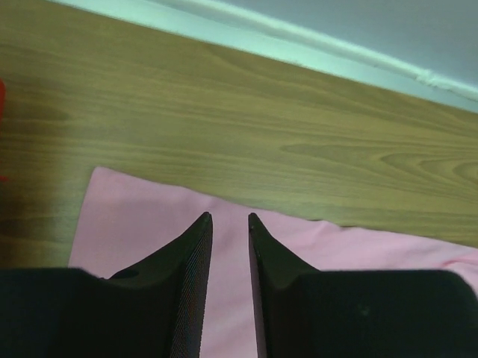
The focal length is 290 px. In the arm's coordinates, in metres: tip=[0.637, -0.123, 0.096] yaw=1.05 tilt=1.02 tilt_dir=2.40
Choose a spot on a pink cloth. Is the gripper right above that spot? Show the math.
Pink cloth: at (131, 215)
Spot straight below the gripper: (203, 217)
Offset right in the picture ≈ -0.048 m
Offset up in the picture ≈ 0.001 m
Picture right, in the arm's axes = (cos(yaw), sin(yaw)) = (cos(1.05), sin(1.05)) = (0.498, 0.867)
Picture up, in the arm's axes = (-sin(yaw), cos(yaw)) = (-0.867, 0.498)
Move = offset right · picture right + offset up · picture up = -0.048 · (0.498, 0.867) + 0.001 · (-0.867, 0.498) = (-0.025, -0.041) m
Target = tip + move = (0.637, -0.123) + (-0.025, -0.041) = (0.612, -0.164) m
Distance to move = √((-0.025)² + (-0.041)²) = 0.048 m
Lined up (within 0.02 m)? 0.048 ≥ 0.02, so no
